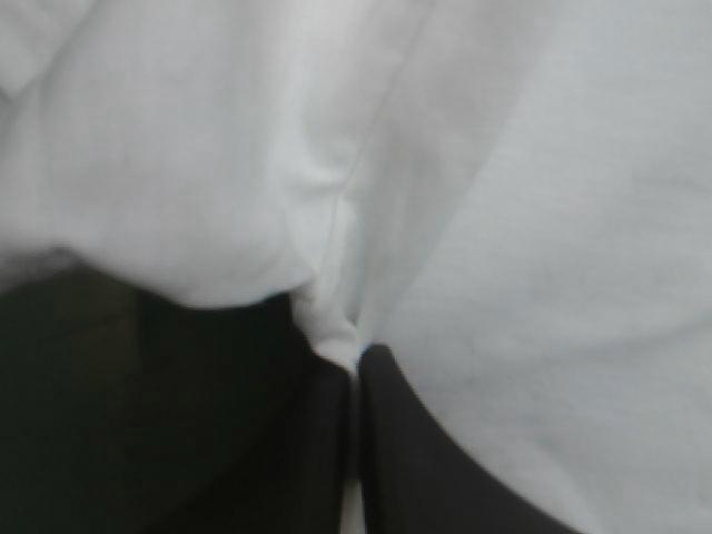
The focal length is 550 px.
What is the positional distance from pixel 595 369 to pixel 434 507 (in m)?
0.078

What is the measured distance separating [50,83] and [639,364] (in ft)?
0.459

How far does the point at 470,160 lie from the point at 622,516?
0.093 m

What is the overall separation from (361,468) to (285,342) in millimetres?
32

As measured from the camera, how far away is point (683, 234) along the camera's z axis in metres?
0.121

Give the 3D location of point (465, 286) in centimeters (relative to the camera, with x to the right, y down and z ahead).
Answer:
(2.6, 1.1, 12.4)

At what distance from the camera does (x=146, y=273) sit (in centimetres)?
11.9

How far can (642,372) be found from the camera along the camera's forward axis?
0.415 feet

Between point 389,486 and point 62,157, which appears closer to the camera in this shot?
point 389,486

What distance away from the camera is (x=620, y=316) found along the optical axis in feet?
0.406

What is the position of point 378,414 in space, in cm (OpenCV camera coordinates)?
(0.4, 2.8, 8.8)

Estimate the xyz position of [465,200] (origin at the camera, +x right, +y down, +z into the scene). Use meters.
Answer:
(0.026, -0.009, 0.123)

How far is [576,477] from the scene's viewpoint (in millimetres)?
132

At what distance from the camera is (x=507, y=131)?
122 millimetres

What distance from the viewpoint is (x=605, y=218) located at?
4.79 inches

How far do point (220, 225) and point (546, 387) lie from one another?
0.082 m

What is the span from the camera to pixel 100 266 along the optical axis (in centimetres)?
11.9

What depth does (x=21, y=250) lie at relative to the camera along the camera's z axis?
0.384ft

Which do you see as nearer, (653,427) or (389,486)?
(389,486)

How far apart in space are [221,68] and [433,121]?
0.046m
